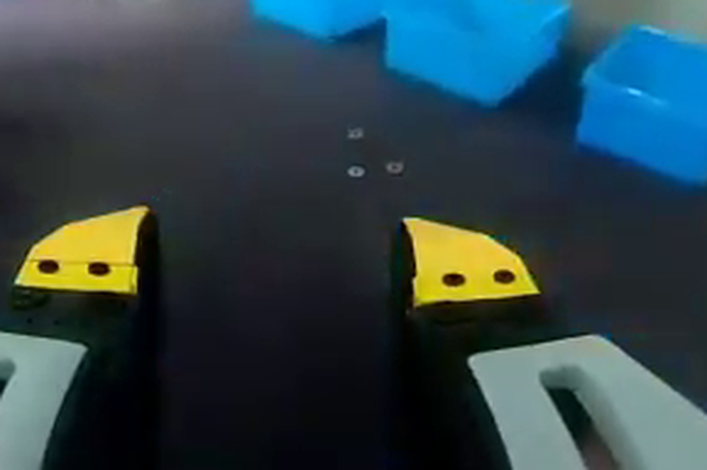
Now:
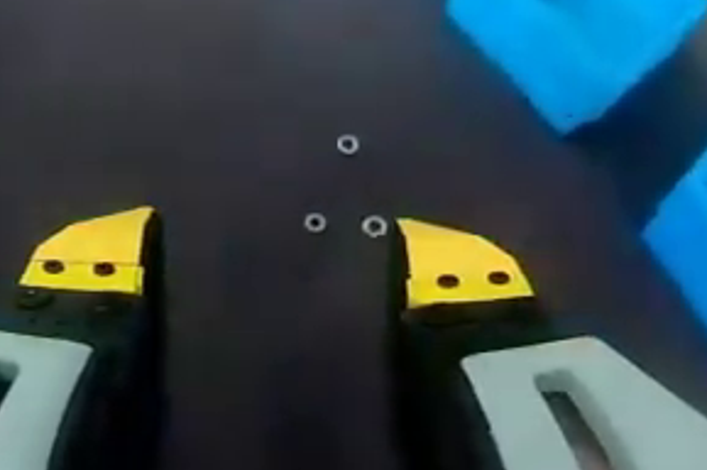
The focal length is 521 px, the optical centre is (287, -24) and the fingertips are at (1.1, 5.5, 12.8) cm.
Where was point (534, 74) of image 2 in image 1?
[460, 76]
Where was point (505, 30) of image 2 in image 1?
[430, 55]
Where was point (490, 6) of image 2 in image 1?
[414, 44]
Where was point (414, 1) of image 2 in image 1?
[364, 65]
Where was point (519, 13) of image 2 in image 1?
[436, 42]
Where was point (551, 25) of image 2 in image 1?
[460, 35]
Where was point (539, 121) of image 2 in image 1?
[475, 105]
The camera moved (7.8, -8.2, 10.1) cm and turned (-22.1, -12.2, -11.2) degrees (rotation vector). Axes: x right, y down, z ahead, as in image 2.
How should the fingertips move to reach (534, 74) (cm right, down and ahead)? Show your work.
Match in image 1: (460, 76)
Lens distortion: significant, but it mostly cancels in the depth
Without the rotation = (460, 76) rotated by (22.1, 12.2, 11.2) degrees = (587, -81)
Shift in y = -81 - 74 = -155 px
Pixels from centre = -81 - (-24) = -57 px
Depth = (focal length * move down - pixels from centre * move ahead) / shift = (521 * (-8.2) - (-57) * 10.1) / (-155) = (-4272.2 - (-575.7)) / (-155) = -3696.5 / (-155) = 23.8 cm
Right of the camera: about 12.5 cm
Down from the camera: about 5.0 cm
From the fingertips = (right, down, depth) - fingertips = (12.5, 5.0, 23.8) - (1.1, 5.5, 12.8) = (11.4, -0.5, 11.0) cm
Is that point where the fingertips would close? no
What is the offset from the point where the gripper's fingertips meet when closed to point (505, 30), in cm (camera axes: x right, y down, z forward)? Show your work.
Match in image 1: (430, 55)
Lens distortion: significant, but it mostly cancels in the depth
Without the rotation = (430, 55) rotated by (22.1, 12.2, 11.2) degrees = (561, -109)
Shift in y = -109 - 30 = -139 px
Pixels from centre = -109 - (-24) = -85 px
Depth = (focal length * move down - pixels from centre * move ahead) / shift = (521 * (-8.2) - (-85) * 10.1) / (-139) = (-4272.2 - (-858.5)) / (-139) = -3413.7 / (-139) = 24.6 cm
Right of the camera: about 11.0 cm
Down from the camera: about 2.7 cm
From the fingertips = (right, down, depth) - fingertips = (11.0, 2.7, 24.6) - (1.1, 5.5, 12.8) = (9.9, -2.8, 11.8) cm
Is that point where the fingertips would close? no
